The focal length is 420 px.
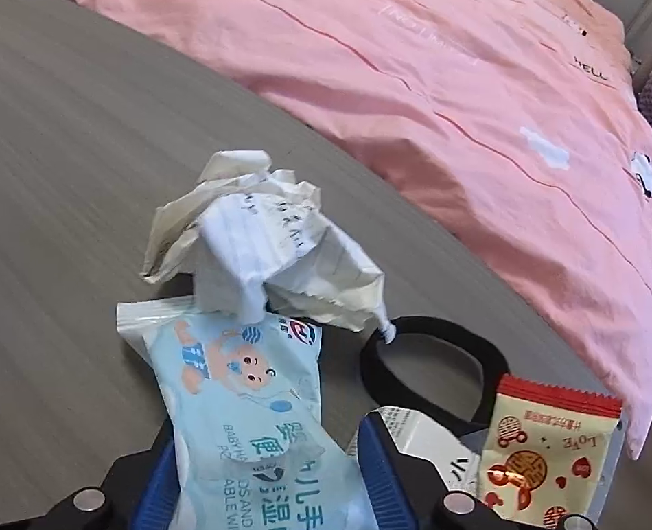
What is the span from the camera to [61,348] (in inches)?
5.27

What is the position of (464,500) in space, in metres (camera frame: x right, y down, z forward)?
(0.030, 0.047, 0.074)

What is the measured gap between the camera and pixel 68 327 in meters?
0.14

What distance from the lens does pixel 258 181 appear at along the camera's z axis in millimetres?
147

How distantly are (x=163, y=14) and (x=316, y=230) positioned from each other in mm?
437

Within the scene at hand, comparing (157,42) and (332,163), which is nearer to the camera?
(332,163)

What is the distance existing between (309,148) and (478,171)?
0.23 metres

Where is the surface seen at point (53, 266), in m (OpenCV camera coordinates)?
(-0.111, -0.002, 0.148)

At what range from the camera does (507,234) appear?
1.164 feet

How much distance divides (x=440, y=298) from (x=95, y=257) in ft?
0.51

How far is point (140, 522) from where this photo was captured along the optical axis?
64mm

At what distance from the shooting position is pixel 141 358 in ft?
0.47

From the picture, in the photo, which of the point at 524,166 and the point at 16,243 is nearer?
the point at 16,243

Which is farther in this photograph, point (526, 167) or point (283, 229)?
point (526, 167)

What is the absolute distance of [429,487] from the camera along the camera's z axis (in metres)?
0.08

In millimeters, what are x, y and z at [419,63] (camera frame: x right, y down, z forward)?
(120, -249, 470)

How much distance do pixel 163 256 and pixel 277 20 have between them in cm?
39.6

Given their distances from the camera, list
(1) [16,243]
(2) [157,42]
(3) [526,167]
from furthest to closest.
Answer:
(3) [526,167] → (2) [157,42] → (1) [16,243]

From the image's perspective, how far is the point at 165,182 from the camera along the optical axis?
0.597ft

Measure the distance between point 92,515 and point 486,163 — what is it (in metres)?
0.43

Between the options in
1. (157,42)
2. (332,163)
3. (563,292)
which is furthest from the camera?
(563,292)

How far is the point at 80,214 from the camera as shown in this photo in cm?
16.2

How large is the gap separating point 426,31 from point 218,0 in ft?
0.94
